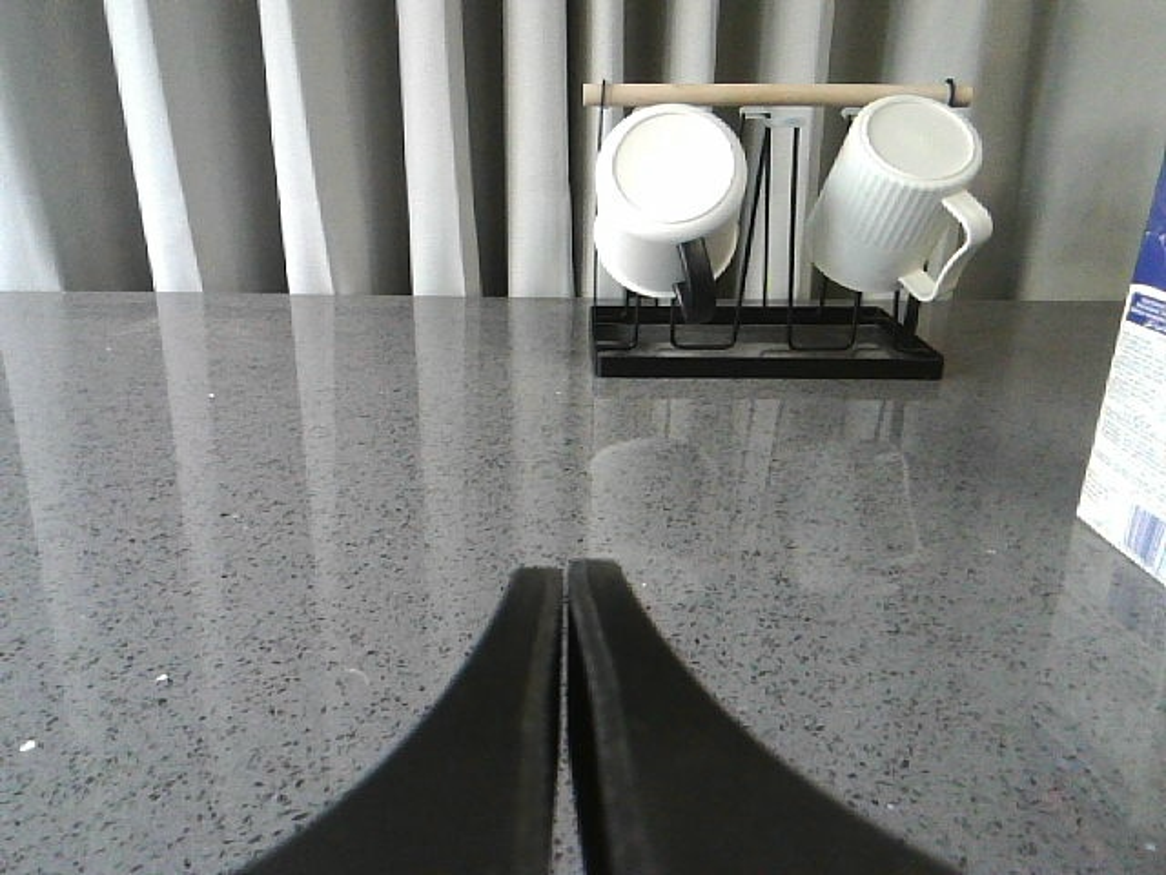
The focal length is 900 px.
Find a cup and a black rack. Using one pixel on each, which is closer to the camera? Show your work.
Cup: pixel (893, 195), depth: about 50.9 cm
Black rack: pixel (824, 338), depth: about 63.4 cm
Depths: 50.9 < 63.4
Closer to the camera: cup
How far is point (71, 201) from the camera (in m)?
0.776
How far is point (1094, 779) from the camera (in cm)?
25.8
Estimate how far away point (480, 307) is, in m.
0.738
